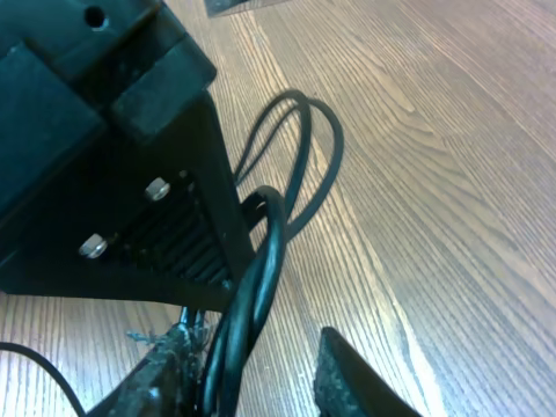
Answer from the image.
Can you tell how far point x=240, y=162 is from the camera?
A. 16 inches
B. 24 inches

A

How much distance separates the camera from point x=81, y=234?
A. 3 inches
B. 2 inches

A

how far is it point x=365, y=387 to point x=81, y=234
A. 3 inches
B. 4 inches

A

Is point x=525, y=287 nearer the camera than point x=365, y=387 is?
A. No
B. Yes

A

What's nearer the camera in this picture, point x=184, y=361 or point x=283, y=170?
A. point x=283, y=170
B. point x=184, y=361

B

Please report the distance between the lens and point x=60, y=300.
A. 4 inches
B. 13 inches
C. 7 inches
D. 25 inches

B

